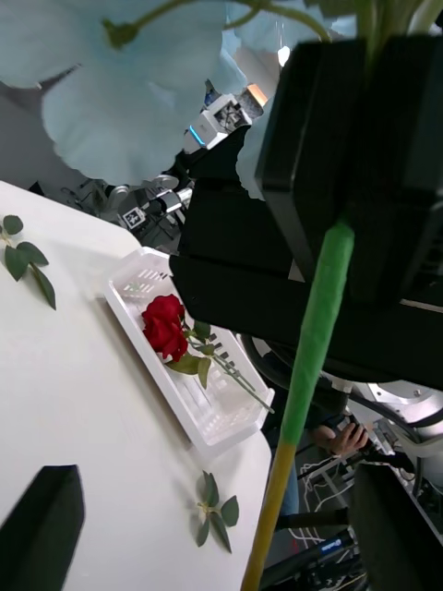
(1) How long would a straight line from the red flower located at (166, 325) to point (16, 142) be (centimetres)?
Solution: 273.3cm
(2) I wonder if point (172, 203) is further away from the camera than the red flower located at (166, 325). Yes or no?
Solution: Yes
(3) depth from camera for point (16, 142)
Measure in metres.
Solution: 2.658m
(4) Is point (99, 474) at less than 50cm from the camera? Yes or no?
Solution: Yes
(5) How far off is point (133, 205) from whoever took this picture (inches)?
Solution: 85.1in
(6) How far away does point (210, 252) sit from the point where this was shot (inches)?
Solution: 4.4in
